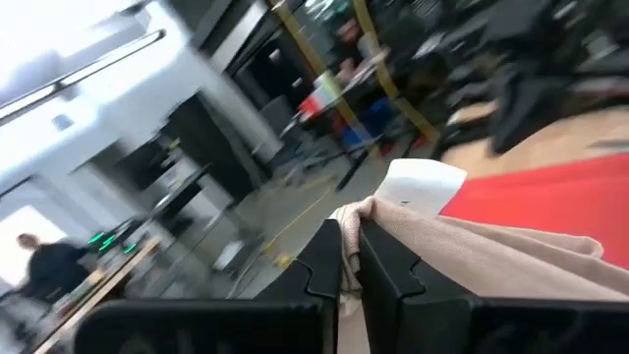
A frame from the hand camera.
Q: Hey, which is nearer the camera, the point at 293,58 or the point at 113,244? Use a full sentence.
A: Out of the point at 293,58 and the point at 113,244, closest to the camera is the point at 113,244.
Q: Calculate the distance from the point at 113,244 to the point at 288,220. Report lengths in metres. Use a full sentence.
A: The distance separating the point at 113,244 and the point at 288,220 is roughly 1.7 m.
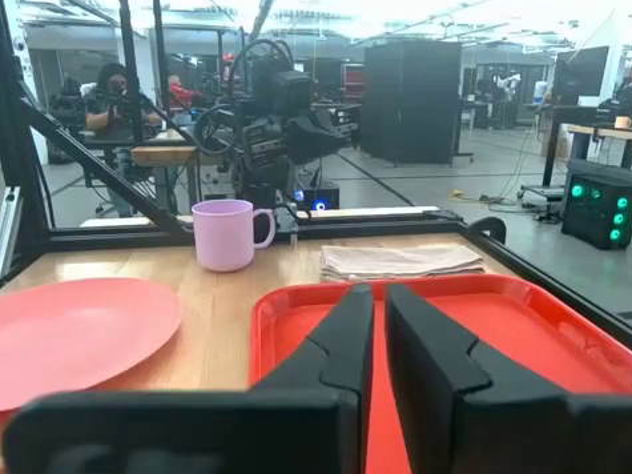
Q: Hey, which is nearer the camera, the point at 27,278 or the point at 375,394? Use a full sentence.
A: Out of the point at 27,278 and the point at 375,394, closest to the camera is the point at 375,394.
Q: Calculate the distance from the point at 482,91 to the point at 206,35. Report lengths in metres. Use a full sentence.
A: The distance separating the point at 482,91 and the point at 206,35 is roughly 3.2 m.
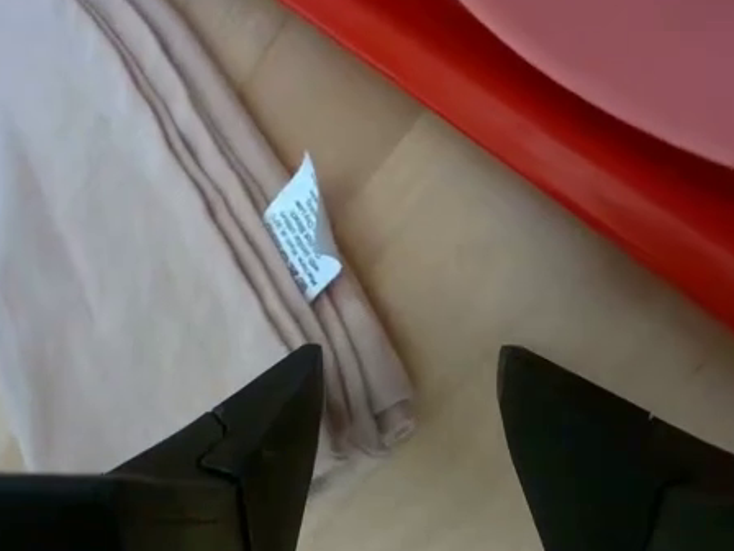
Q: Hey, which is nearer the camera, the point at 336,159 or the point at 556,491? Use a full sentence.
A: Out of the point at 336,159 and the point at 556,491, closest to the camera is the point at 556,491.
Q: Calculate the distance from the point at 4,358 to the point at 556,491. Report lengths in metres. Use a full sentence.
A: The distance separating the point at 4,358 and the point at 556,491 is roughly 0.2 m.
